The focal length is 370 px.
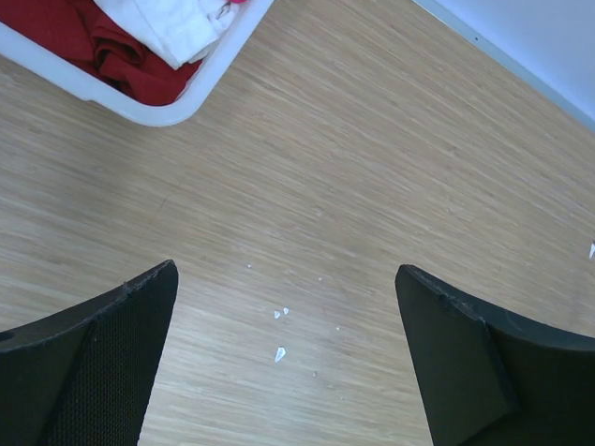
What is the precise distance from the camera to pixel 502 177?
519 mm

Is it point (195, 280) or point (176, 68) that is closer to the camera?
point (176, 68)

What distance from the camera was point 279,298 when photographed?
15.24 inches

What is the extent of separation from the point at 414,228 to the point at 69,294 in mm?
375

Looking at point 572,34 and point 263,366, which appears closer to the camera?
point 263,366

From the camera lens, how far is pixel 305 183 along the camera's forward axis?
0.41m

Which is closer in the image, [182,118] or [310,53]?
[182,118]

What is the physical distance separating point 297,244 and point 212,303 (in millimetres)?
108

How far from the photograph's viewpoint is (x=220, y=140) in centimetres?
37.7

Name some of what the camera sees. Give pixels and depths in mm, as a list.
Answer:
- dark red shirt (82, 40): 279 mm
- white shirt (171, 21): 278 mm

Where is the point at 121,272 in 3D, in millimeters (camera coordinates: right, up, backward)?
(-161, -45, -335)

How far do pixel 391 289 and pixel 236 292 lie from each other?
0.608ft

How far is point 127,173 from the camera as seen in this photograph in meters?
0.34

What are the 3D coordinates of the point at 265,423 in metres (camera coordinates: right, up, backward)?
(-0.032, -0.204, -0.372)

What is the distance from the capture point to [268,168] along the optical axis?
39.3cm

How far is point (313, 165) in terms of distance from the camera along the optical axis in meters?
0.41

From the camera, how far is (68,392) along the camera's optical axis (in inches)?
2.97

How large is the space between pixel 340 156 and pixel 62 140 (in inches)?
10.97
